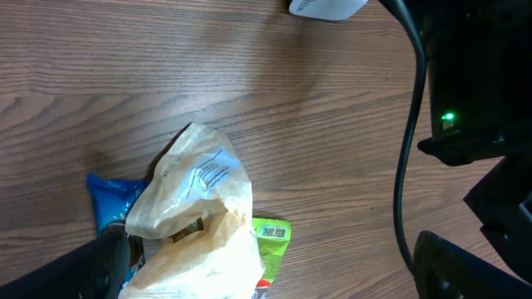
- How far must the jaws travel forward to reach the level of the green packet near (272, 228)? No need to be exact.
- Estimated 19 centimetres.
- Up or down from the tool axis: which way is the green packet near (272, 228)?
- It's down.
